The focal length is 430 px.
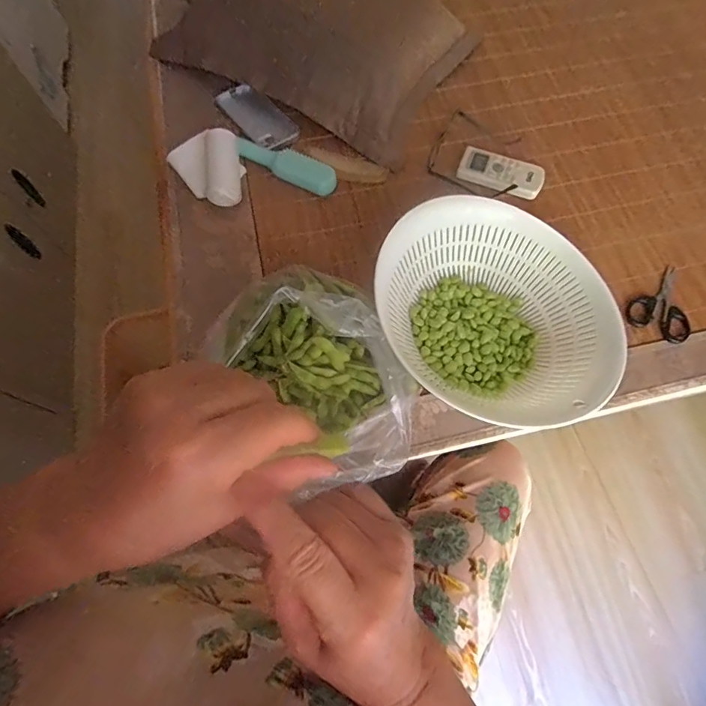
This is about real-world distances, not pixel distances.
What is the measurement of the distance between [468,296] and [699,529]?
76.6 centimetres

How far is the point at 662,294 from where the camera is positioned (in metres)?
0.57

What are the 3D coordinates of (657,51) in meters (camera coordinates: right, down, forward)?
(0.573, -0.567, 0.807)

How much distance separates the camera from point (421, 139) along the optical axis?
0.67 m

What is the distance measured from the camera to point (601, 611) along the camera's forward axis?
0.85 metres

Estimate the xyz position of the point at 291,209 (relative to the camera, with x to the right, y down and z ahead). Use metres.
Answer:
(-0.090, -0.210, 0.627)

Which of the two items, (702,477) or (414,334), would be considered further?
(702,477)

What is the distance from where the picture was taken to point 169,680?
0.23 m

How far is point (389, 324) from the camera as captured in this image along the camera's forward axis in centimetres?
47.4

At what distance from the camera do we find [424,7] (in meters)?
0.80

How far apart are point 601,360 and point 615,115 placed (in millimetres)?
517

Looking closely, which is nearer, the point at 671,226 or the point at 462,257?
the point at 462,257

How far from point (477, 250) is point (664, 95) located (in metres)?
0.53

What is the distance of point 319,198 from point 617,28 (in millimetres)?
728

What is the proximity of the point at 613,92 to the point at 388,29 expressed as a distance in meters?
0.41

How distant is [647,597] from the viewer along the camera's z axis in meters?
0.85

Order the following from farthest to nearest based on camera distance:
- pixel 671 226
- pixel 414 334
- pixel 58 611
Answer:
pixel 671 226, pixel 414 334, pixel 58 611

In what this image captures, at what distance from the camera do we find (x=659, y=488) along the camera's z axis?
3.033 feet

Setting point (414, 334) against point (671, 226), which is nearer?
point (414, 334)

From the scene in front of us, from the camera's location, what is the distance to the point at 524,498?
537 millimetres

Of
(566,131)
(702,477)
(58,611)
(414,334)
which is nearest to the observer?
(58,611)

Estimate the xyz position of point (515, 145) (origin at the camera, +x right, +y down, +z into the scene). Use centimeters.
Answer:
(26.1, -33.4, 69.1)

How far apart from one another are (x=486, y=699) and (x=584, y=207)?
0.88 meters
